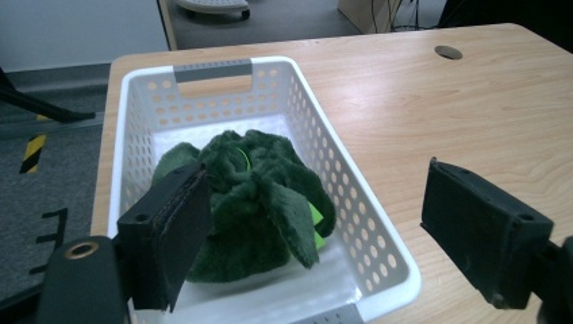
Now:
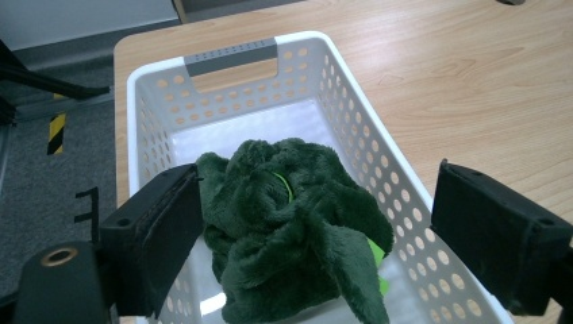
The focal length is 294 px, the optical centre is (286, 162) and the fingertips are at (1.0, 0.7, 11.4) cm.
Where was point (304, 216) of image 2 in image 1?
[258, 180]
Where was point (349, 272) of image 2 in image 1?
[288, 217]
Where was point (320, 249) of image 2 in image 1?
[267, 199]
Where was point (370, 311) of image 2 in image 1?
[303, 247]
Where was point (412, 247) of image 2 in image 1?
[352, 225]
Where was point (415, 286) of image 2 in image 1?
[354, 263]
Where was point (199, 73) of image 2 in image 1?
[185, 80]
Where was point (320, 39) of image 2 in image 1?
[288, 63]
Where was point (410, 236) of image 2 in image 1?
[349, 216]
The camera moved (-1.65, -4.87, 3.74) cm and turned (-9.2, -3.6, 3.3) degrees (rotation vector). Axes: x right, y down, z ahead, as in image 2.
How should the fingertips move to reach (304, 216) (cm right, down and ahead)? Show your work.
Match in image 1: (258, 180)
Lens distortion: small
Without the rotation = (258, 180) rotated by (9.2, 3.6, -3.3) degrees = (276, 134)
Shift in y = 134 - 216 = -82 px
Pixels from centre = 134 - 162 = -28 px
Depth = (focal length · move down - pixels from centre · move ahead) / shift = (294 · (-4.87) - (-28) · 3.74) / (-82) = (-1431.78 - (-104.72)) / (-82) = -1327.06 / (-82) = 16.2 cm
Right of the camera = (x - centre x) · depth / focal length = (304 - 286) · 16.2 / 294 = 1.0 cm
Down from the camera = (y - centre y) · depth / focal length = (216 - 162) · 16.2 / 294 = 3.0 cm
Offset = (right, down, depth) - fingertips = (1.0, 3.0, 16.2) - (1.0, 0.7, 11.4) = (0.0, 2.3, 4.8) cm
Is that point where the fingertips would close? no
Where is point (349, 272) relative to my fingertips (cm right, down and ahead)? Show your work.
Match in image 1: (288, 217)
Lens distortion: small
Without the rotation = (288, 217) rotated by (9.2, 3.6, -3.3) degrees = (308, 169)
Shift in y = 169 - 272 = -103 px
Pixels from centre = 169 - 162 = 7 px
Depth = (focal length · move down - pixels from centre · move ahead) / shift = (294 · (-4.87) - 7 · 3.74) / (-103) = (-1431.78 - 26.18) / (-103) = -1457.96 / (-103) = 14.2 cm
Right of the camera = (x - centre x) · depth / focal length = (349 - 286) · 14.2 / 294 = 3.0 cm
Down from the camera = (y - centre y) · depth / focal length = (272 - 162) · 14.2 / 294 = 5.3 cm
Offset = (right, down, depth) - fingertips = (3.0, 5.3, 14.2) - (1.0, 0.7, 11.4) = (2.0, 4.6, 2.8) cm
Is that point where the fingertips would close? no
